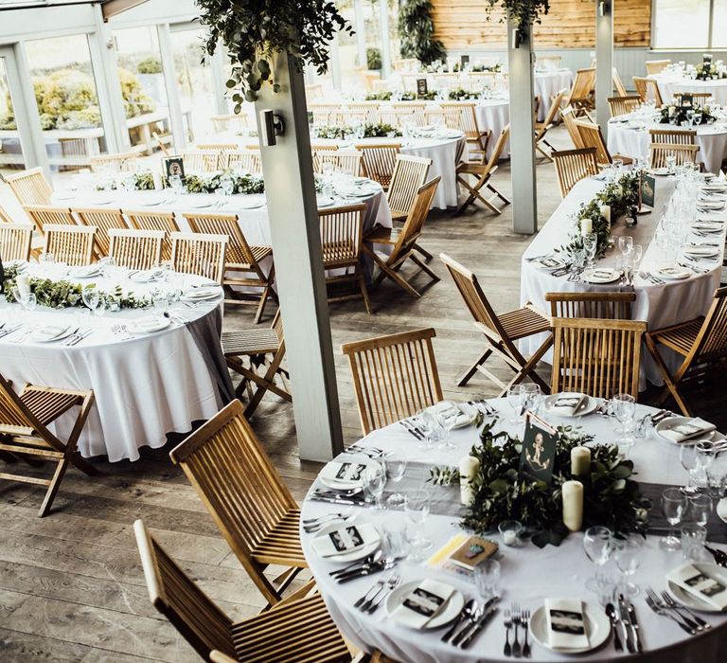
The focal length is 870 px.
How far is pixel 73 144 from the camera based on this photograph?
11281 millimetres

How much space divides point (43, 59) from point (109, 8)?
3.82ft

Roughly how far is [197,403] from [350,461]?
2.20 metres

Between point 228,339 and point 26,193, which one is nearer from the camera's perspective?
point 228,339

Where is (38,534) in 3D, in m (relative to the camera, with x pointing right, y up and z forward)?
(-1.82, -1.14, 4.89)

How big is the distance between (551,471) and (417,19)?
16.9m

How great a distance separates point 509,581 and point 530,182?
6.97 metres

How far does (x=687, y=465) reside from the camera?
10.8ft

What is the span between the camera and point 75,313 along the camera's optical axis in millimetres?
5770

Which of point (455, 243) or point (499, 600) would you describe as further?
point (455, 243)

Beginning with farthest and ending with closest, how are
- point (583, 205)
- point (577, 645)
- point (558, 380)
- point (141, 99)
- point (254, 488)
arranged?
point (141, 99) > point (583, 205) > point (558, 380) > point (254, 488) > point (577, 645)

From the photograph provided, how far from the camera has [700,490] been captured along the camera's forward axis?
10.5 ft

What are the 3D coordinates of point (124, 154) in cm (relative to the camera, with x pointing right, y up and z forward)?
(-282, 208, 1030)

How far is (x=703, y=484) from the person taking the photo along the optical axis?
3232 mm

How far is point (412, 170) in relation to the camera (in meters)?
8.89

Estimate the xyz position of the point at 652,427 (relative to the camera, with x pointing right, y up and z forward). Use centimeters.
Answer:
(121, -40, 365)

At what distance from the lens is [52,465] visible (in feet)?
18.5

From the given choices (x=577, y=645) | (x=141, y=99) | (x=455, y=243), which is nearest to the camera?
(x=577, y=645)

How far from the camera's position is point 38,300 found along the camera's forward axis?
237 inches

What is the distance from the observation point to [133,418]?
540cm

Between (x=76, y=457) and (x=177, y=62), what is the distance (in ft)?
30.6

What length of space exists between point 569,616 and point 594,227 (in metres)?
4.01

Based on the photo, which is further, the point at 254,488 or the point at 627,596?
the point at 254,488
